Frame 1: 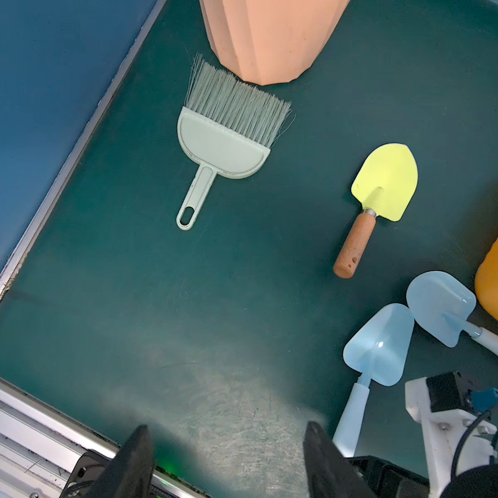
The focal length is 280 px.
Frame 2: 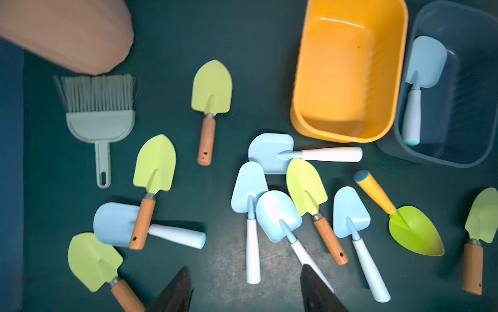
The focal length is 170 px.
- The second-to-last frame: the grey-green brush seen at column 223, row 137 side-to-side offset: Left: 5 millimetres.
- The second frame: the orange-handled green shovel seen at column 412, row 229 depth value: 334 millimetres.
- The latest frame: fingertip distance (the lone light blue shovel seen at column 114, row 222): 323 millimetres.
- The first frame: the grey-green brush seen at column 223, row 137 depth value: 346 millimetres.
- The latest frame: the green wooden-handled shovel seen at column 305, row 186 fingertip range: 261 millimetres.
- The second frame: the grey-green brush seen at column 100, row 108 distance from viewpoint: 321 millimetres.
